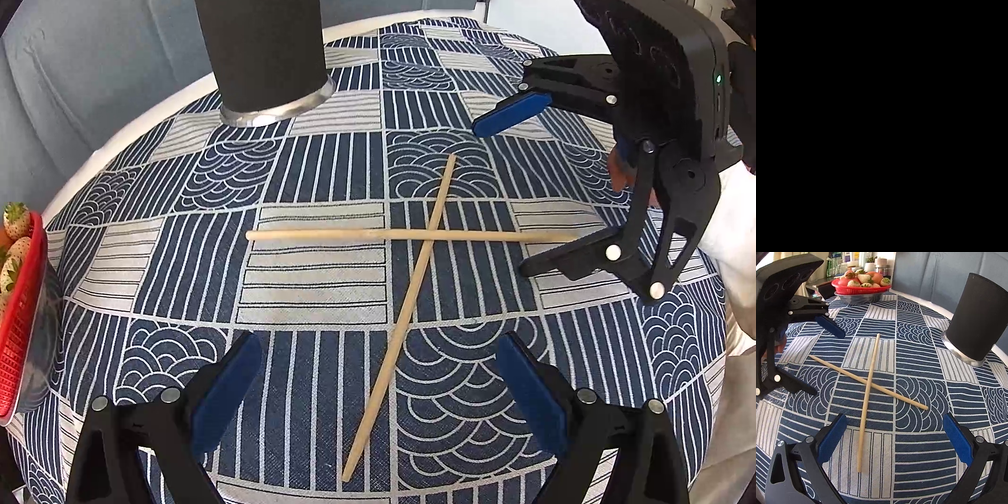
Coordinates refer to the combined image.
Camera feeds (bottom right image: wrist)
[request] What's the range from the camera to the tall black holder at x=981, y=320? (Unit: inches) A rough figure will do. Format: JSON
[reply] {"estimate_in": 5}
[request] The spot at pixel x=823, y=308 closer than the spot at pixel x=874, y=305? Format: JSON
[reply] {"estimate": true}
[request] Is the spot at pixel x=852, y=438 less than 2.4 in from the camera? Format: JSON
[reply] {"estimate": false}
